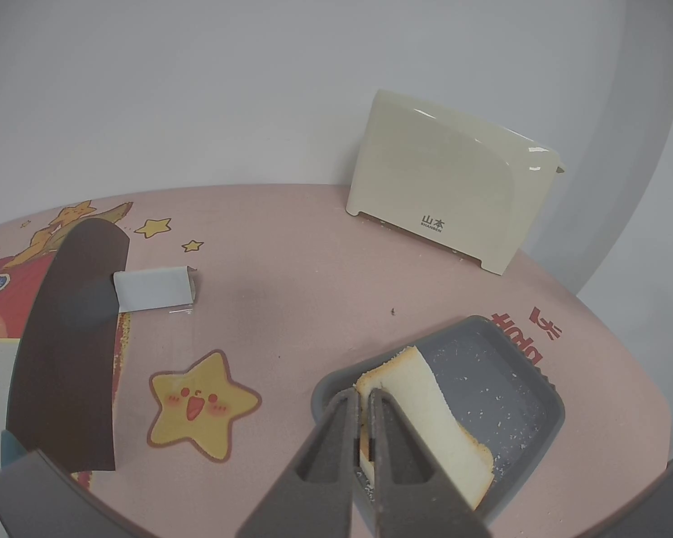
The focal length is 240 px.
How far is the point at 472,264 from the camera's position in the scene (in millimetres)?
260

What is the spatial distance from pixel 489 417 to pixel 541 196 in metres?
0.225

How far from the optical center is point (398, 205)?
0.867 ft

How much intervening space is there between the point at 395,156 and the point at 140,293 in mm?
262

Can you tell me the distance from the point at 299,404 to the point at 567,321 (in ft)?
1.032

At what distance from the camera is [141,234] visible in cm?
20.4

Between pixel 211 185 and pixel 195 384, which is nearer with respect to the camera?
pixel 195 384

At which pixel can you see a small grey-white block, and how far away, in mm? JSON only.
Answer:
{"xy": [155, 290], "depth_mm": 136}

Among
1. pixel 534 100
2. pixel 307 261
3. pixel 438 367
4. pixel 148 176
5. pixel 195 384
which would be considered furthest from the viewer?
pixel 534 100

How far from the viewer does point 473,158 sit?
0.666 feet

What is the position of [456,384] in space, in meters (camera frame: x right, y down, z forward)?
(0.076, 0.074, 0.130)

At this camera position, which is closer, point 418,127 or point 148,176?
point 418,127

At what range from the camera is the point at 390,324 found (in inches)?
6.65

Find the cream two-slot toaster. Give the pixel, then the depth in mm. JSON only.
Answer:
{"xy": [447, 180], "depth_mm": 225}

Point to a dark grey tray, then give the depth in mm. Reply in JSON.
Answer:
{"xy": [514, 388], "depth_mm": 129}

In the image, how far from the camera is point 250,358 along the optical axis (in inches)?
5.15

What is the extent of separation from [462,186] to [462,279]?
0.100 m

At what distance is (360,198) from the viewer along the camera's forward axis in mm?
284

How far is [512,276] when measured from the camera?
0.260m

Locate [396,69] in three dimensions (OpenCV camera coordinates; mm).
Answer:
(88, -315, 295)
